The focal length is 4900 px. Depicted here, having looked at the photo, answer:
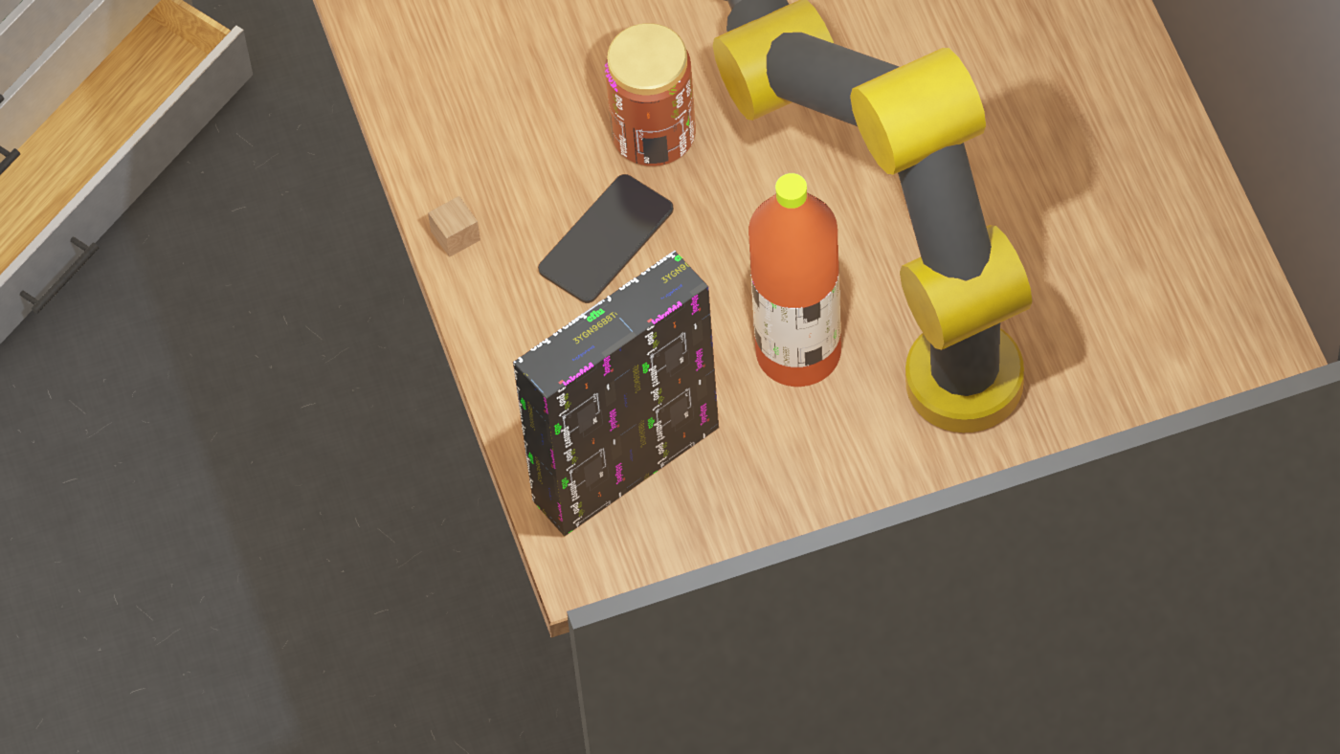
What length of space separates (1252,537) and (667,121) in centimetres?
75.0

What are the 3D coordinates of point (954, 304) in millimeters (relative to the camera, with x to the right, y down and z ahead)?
(278, -71, 4789)

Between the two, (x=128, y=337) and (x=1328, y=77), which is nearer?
(x=1328, y=77)

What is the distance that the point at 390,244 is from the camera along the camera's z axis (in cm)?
616.2

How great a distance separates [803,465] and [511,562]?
3.367 ft

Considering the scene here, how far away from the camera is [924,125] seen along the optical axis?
15.361 feet

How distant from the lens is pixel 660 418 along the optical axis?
4884 mm

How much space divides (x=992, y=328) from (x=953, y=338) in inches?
2.64

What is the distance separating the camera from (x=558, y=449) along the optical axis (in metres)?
4.785

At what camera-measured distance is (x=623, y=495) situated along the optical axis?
4952 mm

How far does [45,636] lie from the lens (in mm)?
5902

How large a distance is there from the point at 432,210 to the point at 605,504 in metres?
0.406

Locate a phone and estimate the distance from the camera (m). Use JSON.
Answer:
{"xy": [606, 238], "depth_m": 5.099}

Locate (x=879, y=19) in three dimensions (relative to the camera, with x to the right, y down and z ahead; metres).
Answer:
(0.223, -0.382, 5.233)

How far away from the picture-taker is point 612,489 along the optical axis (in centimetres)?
492.5

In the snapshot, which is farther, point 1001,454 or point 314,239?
point 314,239

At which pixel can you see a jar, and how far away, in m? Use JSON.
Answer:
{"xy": [650, 95], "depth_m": 5.038}

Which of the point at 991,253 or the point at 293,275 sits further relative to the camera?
the point at 293,275

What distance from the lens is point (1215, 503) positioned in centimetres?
477.3
